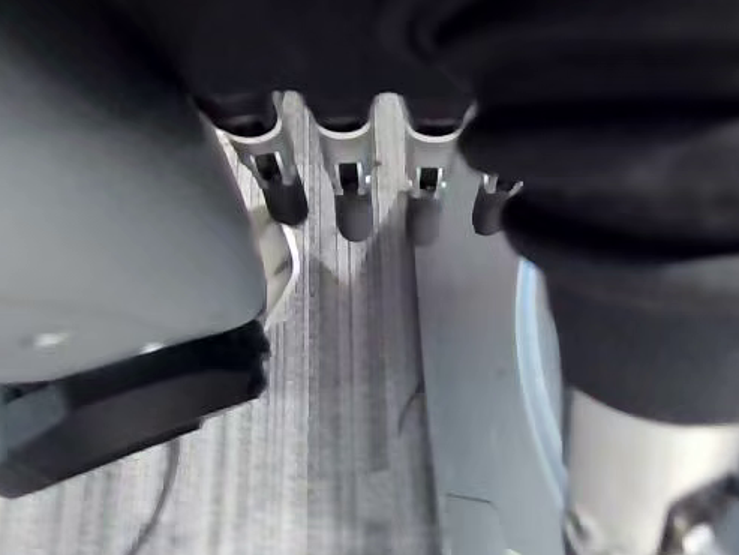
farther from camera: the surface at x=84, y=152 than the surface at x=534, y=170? Yes.
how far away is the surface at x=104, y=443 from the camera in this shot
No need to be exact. 20 centimetres.
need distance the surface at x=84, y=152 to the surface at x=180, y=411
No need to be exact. 15 centimetres.
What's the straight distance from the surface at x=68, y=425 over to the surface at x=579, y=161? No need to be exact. 21 centimetres.
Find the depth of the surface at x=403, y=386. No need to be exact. 50 centimetres.
